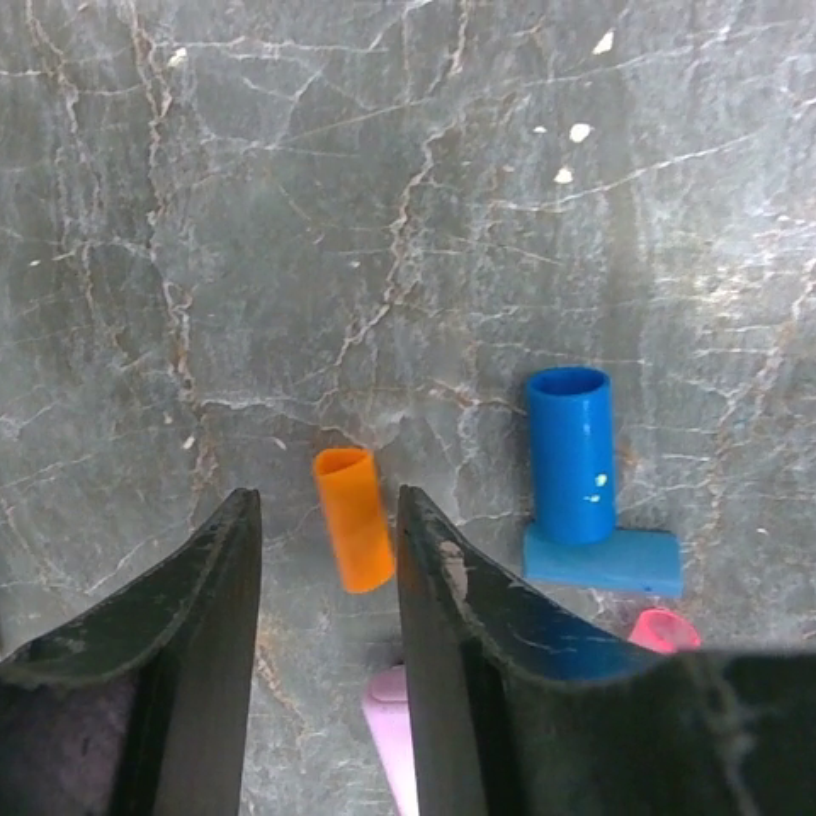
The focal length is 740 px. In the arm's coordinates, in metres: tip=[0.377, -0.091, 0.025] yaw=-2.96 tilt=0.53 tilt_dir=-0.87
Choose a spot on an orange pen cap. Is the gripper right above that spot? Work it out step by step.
Orange pen cap: pixel (356, 519)
Going straight down, the gripper lands at: (335, 489)
Gap right in the picture ≈ 0.004 m
Gap up in the picture ≈ -0.007 m
Picture right, in the arm's axes = (cos(yaw), sin(yaw)) = (cos(-2.96), sin(-2.96)) = (-0.984, -0.181)
Picture up, in the arm's axes = (-sin(yaw), cos(yaw)) = (0.181, -0.984)
Move = gap right × picture right + gap up × picture up = 0.004 × (-0.984, -0.181) + (-0.007) × (0.181, -0.984) = (-0.005, 0.006) m
Target = tip + move = (0.377, -0.091) + (-0.005, 0.006) = (0.372, -0.085) m
Distance to move = √((-0.005)² + 0.006²) = 0.008 m
Lined up (within 0.02 m)? 0.008 < 0.02, so yes
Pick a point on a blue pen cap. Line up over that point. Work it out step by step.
Blue pen cap: pixel (573, 453)
Going straight down, the gripper lands at: (335, 489)
Gap right in the picture ≈ 0.046 m
Gap up in the picture ≈ 0.016 m
Picture right, in the arm's axes = (cos(yaw), sin(yaw)) = (cos(-2.96), sin(-2.96)) = (-0.984, -0.181)
Picture up, in the arm's axes = (-sin(yaw), cos(yaw)) = (0.181, -0.984)
Move = gap right × picture right + gap up × picture up = 0.046 × (-0.984, -0.181) + 0.016 × (0.181, -0.984) = (-0.042, -0.024) m
Target = tip + move = (0.377, -0.091) + (-0.042, -0.024) = (0.335, -0.115) m
Distance to move = √((-0.042)² + (-0.024)²) = 0.048 m
Already lined up (within 0.02 m)? 0.048 ≥ 0.02, so no
